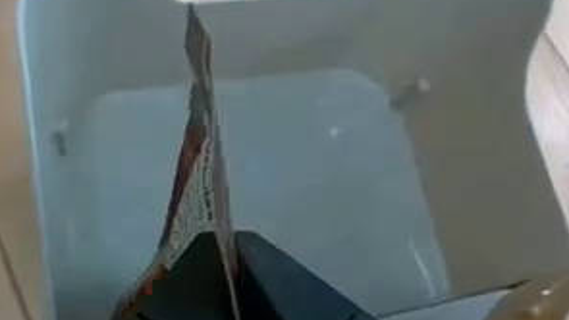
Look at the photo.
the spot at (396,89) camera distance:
23.5 cm
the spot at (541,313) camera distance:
11.3 cm
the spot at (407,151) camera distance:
23.5 cm
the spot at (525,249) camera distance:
19.3 cm
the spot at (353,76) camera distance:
23.8 cm
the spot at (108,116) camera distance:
20.4 cm
